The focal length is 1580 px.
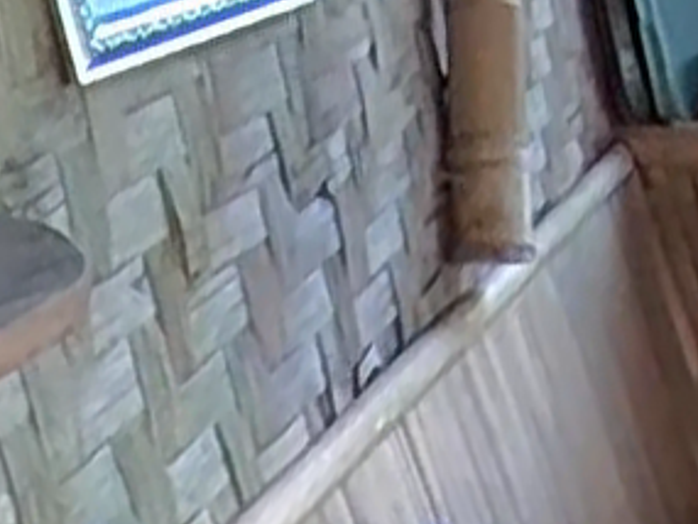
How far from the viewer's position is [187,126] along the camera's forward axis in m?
1.11

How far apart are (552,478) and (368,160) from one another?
1.478ft

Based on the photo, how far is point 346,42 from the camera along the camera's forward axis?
1.35 meters

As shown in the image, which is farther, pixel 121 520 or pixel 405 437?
pixel 405 437

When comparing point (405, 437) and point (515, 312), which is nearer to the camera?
point (405, 437)

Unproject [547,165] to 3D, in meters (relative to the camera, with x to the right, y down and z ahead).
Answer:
(0.229, -0.113, 1.861)

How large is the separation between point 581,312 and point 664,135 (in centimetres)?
40.0

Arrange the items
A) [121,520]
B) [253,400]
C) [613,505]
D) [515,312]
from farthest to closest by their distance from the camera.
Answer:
[613,505]
[515,312]
[253,400]
[121,520]

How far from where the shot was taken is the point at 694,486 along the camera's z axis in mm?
2002

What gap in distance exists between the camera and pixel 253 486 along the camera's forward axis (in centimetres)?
114.9

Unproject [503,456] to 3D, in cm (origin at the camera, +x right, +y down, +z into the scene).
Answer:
(14.6, 18.5, 154.0)

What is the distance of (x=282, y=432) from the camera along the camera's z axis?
1.20 meters

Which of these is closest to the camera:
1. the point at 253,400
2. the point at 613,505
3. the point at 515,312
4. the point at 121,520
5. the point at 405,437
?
the point at 121,520

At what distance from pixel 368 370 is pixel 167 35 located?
0.40m

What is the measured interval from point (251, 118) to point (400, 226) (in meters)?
0.27

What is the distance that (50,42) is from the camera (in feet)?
3.15

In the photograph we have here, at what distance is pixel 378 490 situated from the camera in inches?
51.03

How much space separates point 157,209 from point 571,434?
2.515 feet

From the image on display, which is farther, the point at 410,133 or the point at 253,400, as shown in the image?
the point at 410,133

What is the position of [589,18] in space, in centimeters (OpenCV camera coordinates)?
(29.7, -30.4, 199.4)

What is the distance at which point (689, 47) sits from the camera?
2.13 meters

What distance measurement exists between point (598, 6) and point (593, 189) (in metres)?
0.25

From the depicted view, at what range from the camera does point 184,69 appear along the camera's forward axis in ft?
3.63
